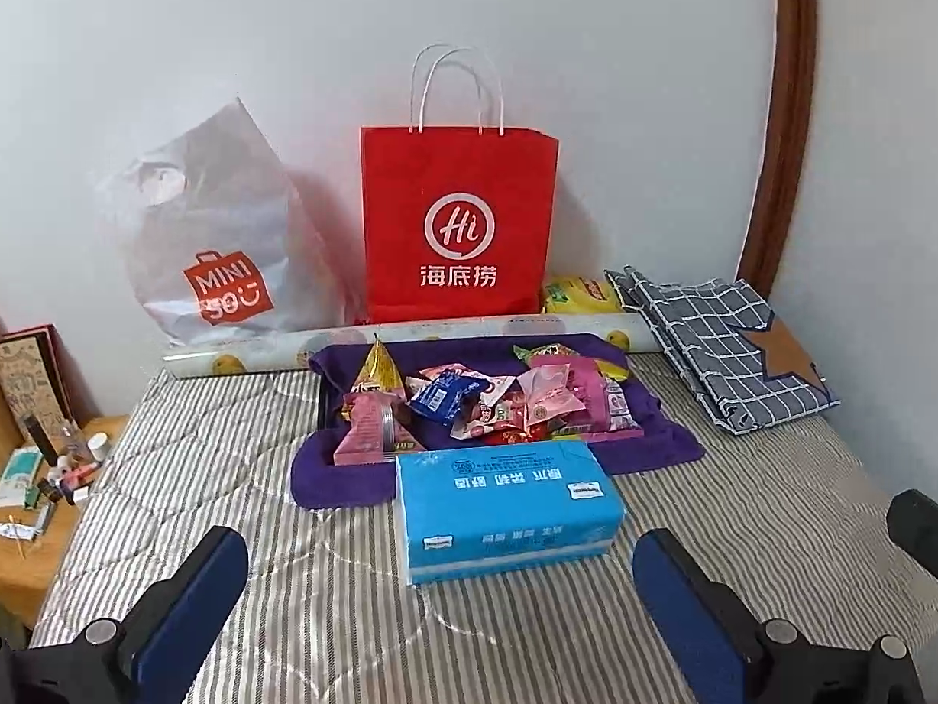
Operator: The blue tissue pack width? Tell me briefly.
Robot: Around 3.6 inches across.
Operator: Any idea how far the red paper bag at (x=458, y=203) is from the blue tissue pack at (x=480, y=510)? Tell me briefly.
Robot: I'd say 14.5 inches.
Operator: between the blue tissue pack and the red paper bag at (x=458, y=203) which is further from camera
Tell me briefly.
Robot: Farther: the red paper bag
